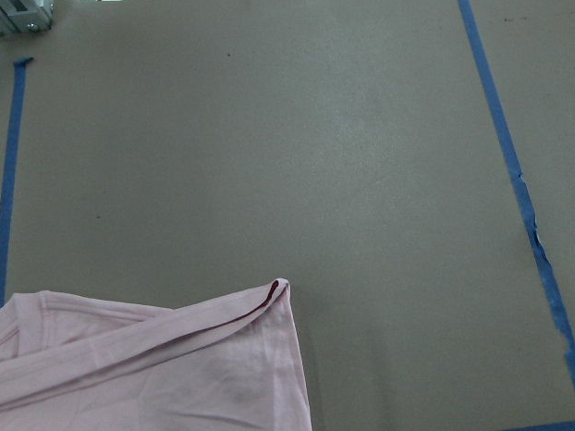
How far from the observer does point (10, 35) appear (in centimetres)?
39.0

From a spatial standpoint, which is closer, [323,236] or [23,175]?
[323,236]

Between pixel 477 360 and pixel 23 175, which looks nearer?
pixel 477 360

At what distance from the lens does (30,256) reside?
1.061 ft

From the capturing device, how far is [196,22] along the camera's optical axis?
391 mm

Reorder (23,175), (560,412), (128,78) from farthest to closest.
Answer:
(128,78)
(23,175)
(560,412)

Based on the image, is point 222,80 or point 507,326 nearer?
point 507,326

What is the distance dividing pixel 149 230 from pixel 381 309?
18.2 cm

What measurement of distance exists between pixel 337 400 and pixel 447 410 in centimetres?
7.1

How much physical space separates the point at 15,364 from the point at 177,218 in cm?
15.0

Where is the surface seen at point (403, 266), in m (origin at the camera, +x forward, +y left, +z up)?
(0.310, -0.084, -0.037)

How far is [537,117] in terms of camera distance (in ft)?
1.131

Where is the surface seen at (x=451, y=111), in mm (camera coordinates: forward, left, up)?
(350, -134, 85)

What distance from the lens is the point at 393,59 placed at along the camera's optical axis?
1.210ft

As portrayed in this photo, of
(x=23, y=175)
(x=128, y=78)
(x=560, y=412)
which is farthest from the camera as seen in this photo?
(x=128, y=78)

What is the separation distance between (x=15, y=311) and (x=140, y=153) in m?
0.148

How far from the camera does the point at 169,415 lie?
283 mm

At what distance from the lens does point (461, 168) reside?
33.3 cm

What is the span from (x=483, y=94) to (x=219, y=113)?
0.220m

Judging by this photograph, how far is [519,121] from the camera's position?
34.4 centimetres

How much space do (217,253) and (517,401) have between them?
0.226 metres

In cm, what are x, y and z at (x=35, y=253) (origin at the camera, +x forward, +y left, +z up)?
(32.4, 19.1, -2.9)

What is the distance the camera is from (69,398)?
289mm
